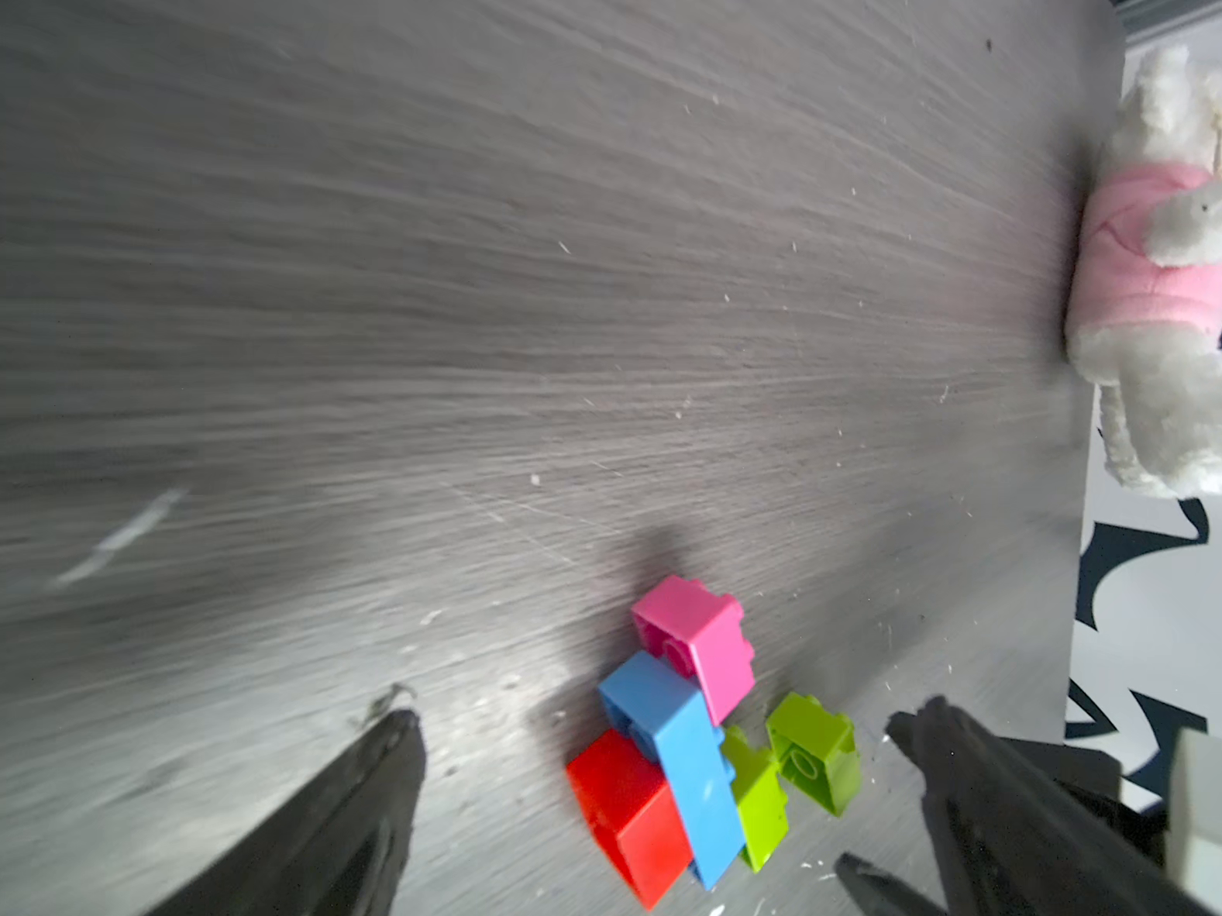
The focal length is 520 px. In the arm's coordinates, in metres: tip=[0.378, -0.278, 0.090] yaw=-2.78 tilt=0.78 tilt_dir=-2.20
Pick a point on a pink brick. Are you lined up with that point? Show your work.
Pink brick: pixel (689, 629)
Going straight down, the gripper lands at: (505, 625)
Gap right in the picture ≈ 0.045 m
Gap up in the picture ≈ -0.004 m
Picture right, in the arm's axes = (cos(yaw), sin(yaw)) = (cos(-2.78), sin(-2.78)) = (-0.935, -0.354)
Picture up, in the arm's axes = (-sin(yaw), cos(yaw)) = (0.354, -0.935)
Move = gap right * picture right + gap up * picture up = 0.045 * (-0.935, -0.354) + (-0.004) * (0.354, -0.935) = (-0.043, -0.012) m
New position = tip + move = (0.378, -0.278) + (-0.043, -0.012) = (0.335, -0.290) m
Length of the move = sqrt((-0.043)^2 + (-0.012)^2) = 0.045 m
Lined up (within 0.02 m)? 0.045 >= 0.02, so no
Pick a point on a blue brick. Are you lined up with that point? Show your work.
Blue brick: pixel (653, 704)
Going straight down, the gripper lands at: (505, 625)
Gap right in the picture ≈ 0.035 m
Gap up in the picture ≈ -0.025 m
Picture right, in the arm's axes = (cos(yaw), sin(yaw)) = (cos(-2.78), sin(-2.78)) = (-0.935, -0.354)
Picture up, in the arm's axes = (-sin(yaw), cos(yaw)) = (0.354, -0.935)
Move = gap right * picture right + gap up * picture up = 0.035 * (-0.935, -0.354) + (-0.025) * (0.354, -0.935) = (-0.042, 0.011) m
New position = tip + move = (0.378, -0.278) + (-0.042, 0.011) = (0.336, -0.267) m
Length of the move = sqrt((-0.042)^2 + 0.011^2) = 0.043 m
Lined up (within 0.02 m)? 0.043 >= 0.02, so no
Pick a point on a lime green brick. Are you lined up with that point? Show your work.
Lime green brick: pixel (814, 742)
Going straight down, the gripper lands at: (505, 625)
Gap right in the picture ≈ 0.115 m
Gap up in the picture ≈ -0.067 m
Picture right, in the arm's axes = (cos(yaw), sin(yaw)) = (cos(-2.78), sin(-2.78)) = (-0.935, -0.354)
Picture up, in the arm's axes = (-sin(yaw), cos(yaw)) = (0.354, -0.935)
Move = gap right * picture right + gap up * picture up = 0.115 * (-0.935, -0.354) + (-0.067) * (0.354, -0.935) = (-0.131, 0.022) m
New position = tip + move = (0.378, -0.278) + (-0.131, 0.022) = (0.247, -0.256) m
Length of the move = sqrt((-0.131)^2 + 0.022^2) = 0.133 m
Lined up (within 0.02 m)? 0.133 >= 0.02, so no
